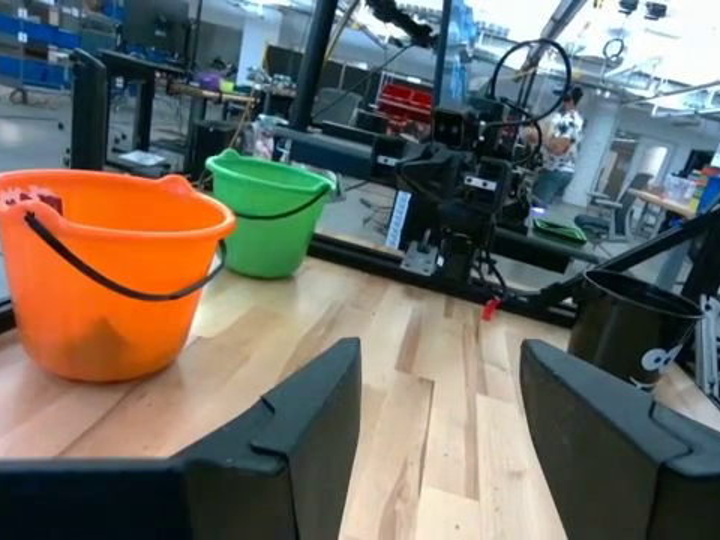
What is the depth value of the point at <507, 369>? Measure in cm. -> 54.8 cm
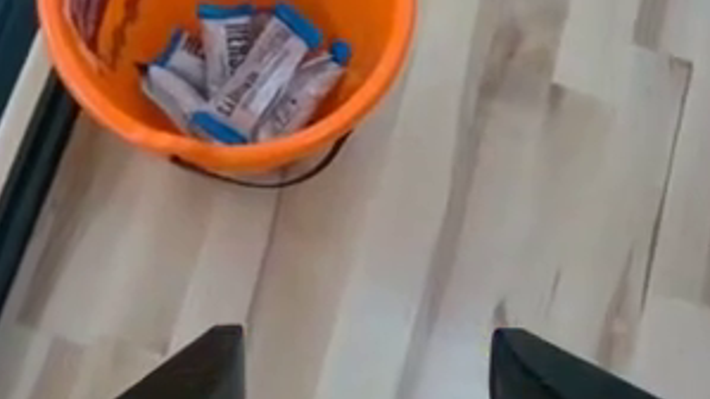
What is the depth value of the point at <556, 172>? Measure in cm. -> 49.0 cm
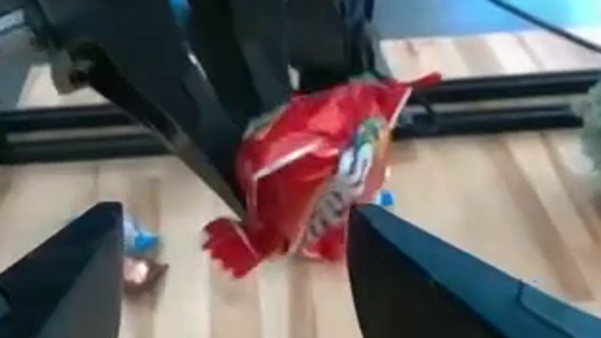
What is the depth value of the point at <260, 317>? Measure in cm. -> 51.4 cm
